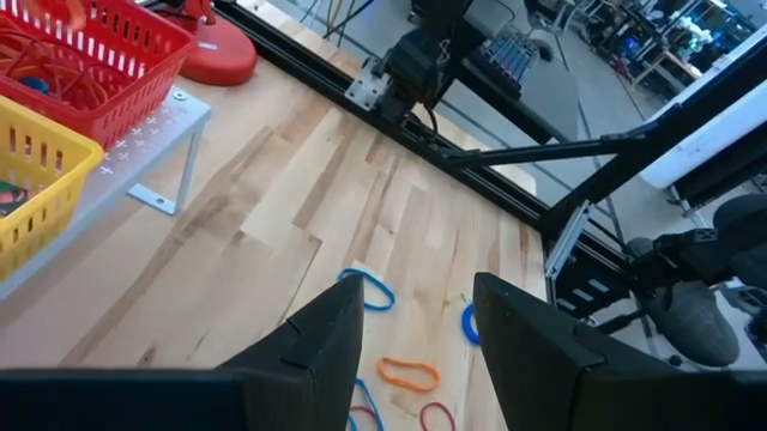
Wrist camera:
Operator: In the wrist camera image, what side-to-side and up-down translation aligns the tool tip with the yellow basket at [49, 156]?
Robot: left by 17.2cm; up by 2.1cm
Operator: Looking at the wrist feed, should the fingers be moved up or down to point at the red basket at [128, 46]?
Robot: up
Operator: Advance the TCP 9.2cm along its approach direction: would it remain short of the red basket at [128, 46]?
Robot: yes
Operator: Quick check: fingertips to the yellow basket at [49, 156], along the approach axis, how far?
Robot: about 8.6cm
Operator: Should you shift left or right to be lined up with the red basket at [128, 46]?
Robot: left
